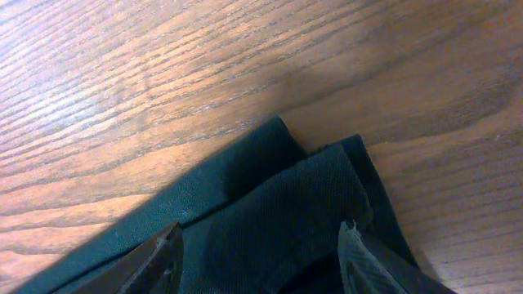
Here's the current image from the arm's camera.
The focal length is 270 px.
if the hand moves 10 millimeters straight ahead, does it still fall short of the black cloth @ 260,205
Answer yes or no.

Yes.

